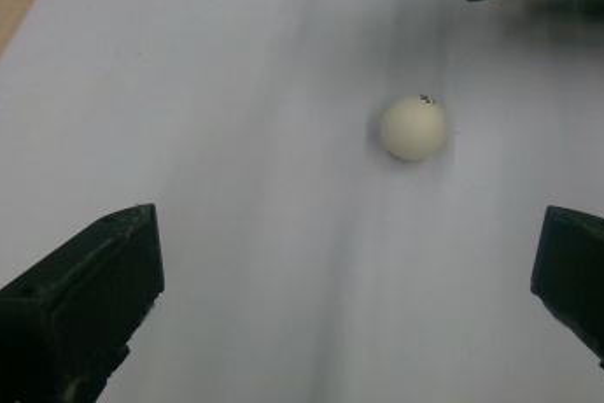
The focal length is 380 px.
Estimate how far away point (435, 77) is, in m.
0.275
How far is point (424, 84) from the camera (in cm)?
27.4
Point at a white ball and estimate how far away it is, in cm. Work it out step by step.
Position in the image: (415, 125)
Edges: (410, 96), (417, 159)
Apparent size = √((417 - 410)² + (159 - 96)²) = 63 px
Actual size ≈ 3.7 cm
Distance = focal length · actual size / apparent size = 380 · 3.7 / 63 = 22.3 cm
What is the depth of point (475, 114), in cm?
26.0
